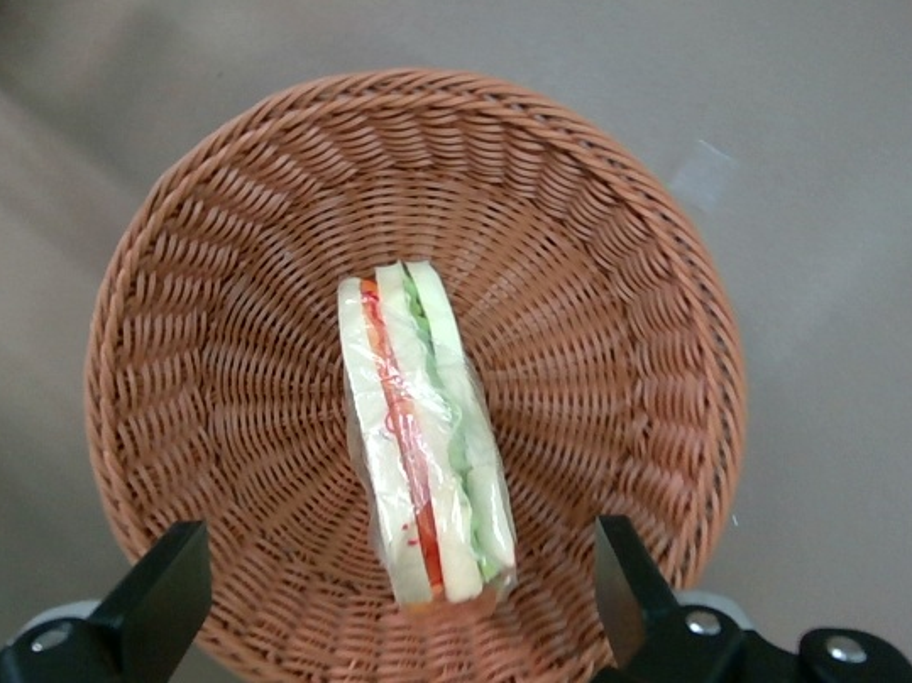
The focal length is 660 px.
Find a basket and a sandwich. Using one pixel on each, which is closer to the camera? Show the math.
Basket: pixel (241, 242), depth ≈ 32.9 cm
Sandwich: pixel (417, 438), depth ≈ 24.8 cm
Comparison: 24.8 < 32.9
Closer: sandwich
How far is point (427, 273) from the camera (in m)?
0.301
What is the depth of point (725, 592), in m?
0.337
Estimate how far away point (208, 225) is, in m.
0.309
